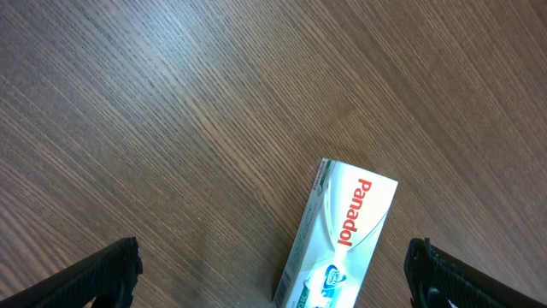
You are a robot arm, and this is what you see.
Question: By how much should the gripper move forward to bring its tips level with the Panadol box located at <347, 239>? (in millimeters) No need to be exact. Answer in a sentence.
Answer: The along-axis distance from the fingertips to the Panadol box located at <347, 239> works out to 76 millimeters.

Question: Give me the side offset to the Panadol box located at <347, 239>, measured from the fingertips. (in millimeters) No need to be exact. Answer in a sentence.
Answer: The lateral move that lines the hand up with the Panadol box located at <347, 239> is 51 millimeters to the right.

